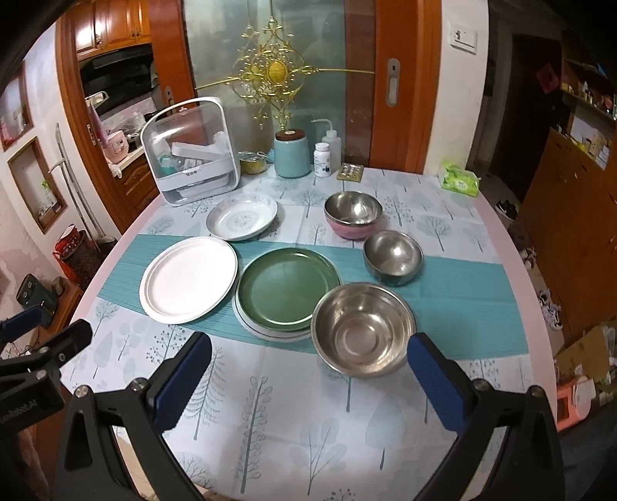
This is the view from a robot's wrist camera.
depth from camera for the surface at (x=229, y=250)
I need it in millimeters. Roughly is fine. Around 475 millimeters.
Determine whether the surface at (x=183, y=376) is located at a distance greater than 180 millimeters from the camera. No.
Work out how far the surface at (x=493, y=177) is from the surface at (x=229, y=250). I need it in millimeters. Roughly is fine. Approximately 3264 millimeters.
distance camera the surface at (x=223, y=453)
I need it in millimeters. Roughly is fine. I'd say 240 millimeters.
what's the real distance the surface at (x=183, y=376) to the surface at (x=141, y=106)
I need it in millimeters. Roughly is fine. I get 2638 millimeters.
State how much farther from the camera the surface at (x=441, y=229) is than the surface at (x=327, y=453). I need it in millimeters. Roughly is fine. Around 271 millimeters, I think.
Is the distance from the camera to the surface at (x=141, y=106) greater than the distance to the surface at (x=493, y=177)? No.
